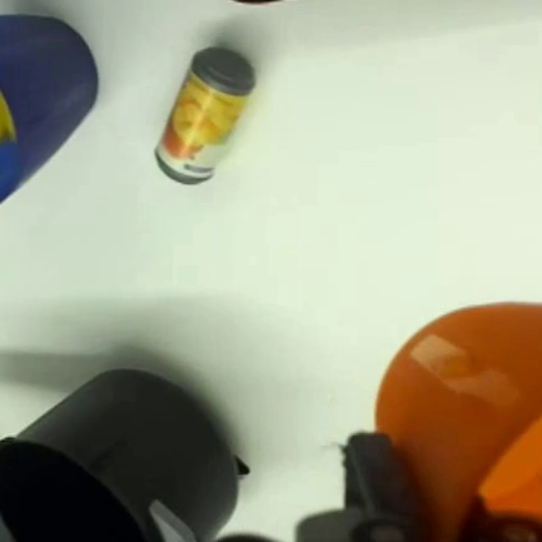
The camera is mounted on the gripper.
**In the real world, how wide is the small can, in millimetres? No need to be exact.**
25 mm

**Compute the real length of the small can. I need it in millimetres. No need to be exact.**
57 mm

